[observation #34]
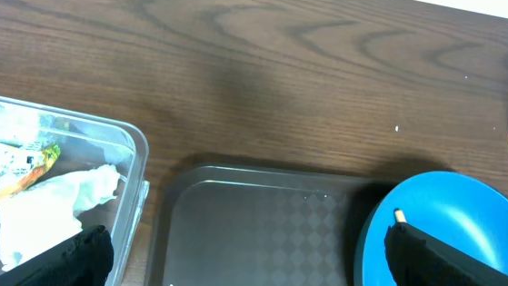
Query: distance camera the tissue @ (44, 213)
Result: 0.225 meters
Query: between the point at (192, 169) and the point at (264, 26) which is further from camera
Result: The point at (264, 26)
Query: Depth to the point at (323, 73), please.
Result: 0.365 meters
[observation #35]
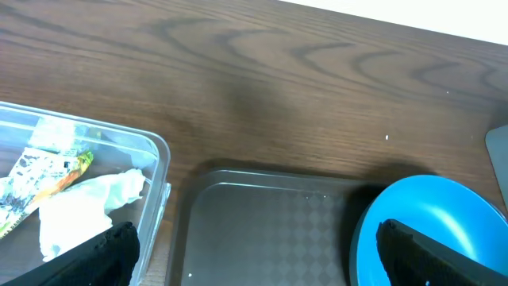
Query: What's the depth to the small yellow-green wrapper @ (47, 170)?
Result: 0.219 meters
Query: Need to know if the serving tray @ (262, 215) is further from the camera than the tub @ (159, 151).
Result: Yes
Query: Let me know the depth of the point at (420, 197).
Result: 0.306 meters
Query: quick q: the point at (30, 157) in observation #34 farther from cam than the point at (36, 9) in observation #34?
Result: No
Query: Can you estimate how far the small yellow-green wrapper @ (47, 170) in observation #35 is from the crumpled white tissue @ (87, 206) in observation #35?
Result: 0.045 meters
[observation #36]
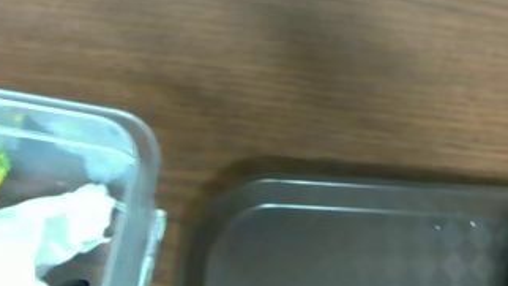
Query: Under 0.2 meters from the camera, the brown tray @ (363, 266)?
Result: No
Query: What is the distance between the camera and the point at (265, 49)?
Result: 0.328 meters
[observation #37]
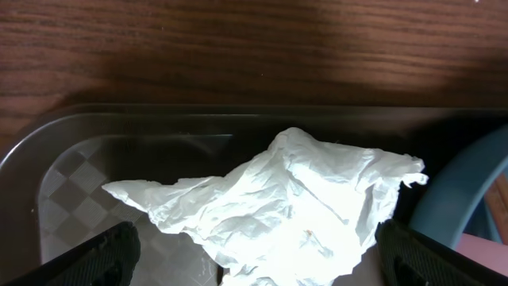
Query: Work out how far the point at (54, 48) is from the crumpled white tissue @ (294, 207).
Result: 0.137 meters
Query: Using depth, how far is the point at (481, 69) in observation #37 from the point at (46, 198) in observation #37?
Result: 0.262 meters
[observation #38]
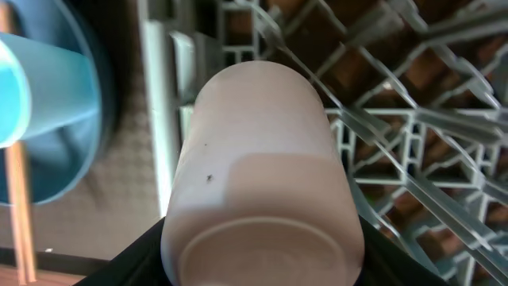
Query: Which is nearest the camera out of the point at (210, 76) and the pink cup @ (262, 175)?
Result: The pink cup @ (262, 175)
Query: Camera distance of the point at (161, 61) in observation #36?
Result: 0.323 meters
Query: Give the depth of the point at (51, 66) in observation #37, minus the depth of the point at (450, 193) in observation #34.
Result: -0.186 meters
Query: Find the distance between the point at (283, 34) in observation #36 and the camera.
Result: 0.332 meters
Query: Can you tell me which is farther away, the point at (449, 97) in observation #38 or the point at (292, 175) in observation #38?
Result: The point at (449, 97) in observation #38
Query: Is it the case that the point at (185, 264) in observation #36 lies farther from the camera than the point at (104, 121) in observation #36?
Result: Yes
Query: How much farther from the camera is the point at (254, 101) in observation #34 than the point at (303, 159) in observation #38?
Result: 0.259 meters
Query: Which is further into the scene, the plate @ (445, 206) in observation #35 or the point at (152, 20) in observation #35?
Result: The point at (152, 20) in observation #35
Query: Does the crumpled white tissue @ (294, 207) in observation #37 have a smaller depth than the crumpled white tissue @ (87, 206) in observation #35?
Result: Yes
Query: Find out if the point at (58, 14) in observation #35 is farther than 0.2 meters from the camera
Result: Yes
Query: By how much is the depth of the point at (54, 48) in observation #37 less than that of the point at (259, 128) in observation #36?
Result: 0.188 meters
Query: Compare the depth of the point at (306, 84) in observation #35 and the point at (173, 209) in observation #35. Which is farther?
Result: The point at (306, 84) in observation #35
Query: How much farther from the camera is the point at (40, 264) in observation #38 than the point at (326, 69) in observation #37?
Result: 0.147 meters
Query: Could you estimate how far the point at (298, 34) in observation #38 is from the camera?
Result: 0.194 meters
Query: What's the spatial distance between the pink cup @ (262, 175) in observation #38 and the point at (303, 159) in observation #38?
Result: 0.014 meters
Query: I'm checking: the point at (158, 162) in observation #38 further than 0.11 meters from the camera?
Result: Yes
